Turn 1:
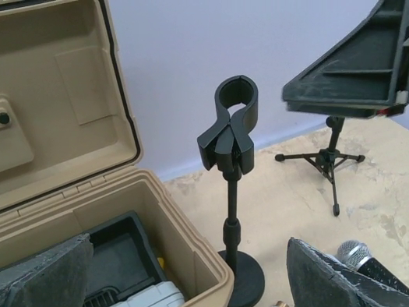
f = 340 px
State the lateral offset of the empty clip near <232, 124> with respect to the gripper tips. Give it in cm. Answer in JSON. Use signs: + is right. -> {"right_cm": 3.2}
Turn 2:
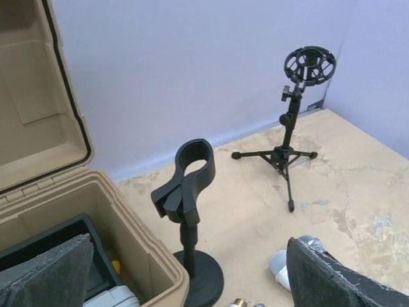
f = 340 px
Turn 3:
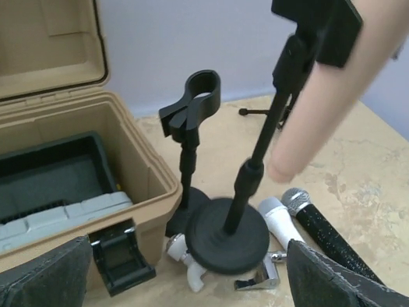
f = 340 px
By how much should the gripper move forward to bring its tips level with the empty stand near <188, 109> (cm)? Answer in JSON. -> {"value_cm": 25.8}
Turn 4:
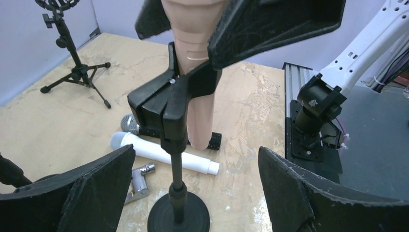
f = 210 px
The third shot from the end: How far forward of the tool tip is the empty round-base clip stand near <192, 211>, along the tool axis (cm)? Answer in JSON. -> {"value_cm": 13.9}
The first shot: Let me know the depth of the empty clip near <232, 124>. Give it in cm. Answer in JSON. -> {"value_cm": 31.7}
